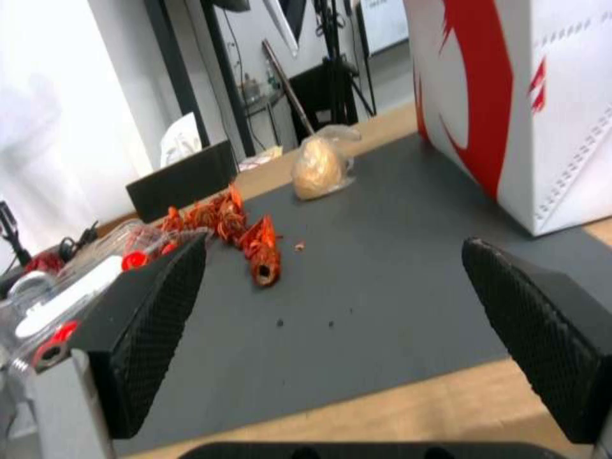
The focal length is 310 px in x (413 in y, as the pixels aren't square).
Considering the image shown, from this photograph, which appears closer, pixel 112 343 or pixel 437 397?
pixel 112 343

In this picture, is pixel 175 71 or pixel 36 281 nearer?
pixel 36 281

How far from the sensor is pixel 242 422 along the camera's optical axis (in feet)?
0.62

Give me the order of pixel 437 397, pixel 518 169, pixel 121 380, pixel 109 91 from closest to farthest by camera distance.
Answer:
pixel 121 380, pixel 437 397, pixel 518 169, pixel 109 91

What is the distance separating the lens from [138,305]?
0.08 meters

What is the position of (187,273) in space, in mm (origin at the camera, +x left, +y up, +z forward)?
(42, -11, 107)

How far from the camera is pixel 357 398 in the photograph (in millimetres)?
171

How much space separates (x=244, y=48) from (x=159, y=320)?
2.82m

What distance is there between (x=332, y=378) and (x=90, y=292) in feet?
1.24

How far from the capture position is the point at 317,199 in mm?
437

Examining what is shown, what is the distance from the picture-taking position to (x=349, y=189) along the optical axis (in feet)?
1.38

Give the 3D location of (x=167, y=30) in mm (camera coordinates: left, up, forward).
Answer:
(370, 396, 808)

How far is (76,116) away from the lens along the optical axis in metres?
0.73

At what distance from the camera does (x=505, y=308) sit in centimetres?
9.8

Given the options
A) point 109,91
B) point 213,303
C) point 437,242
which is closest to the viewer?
point 437,242

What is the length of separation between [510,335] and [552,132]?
137 millimetres

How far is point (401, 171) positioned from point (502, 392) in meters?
0.28

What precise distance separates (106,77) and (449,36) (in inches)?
31.21

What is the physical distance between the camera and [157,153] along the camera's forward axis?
33.56 inches

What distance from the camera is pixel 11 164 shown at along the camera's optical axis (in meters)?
0.82

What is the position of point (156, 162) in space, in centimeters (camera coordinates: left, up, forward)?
(41.3, 13.8, 84.1)

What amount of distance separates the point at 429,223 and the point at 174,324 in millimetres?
239

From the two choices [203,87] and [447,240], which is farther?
[203,87]
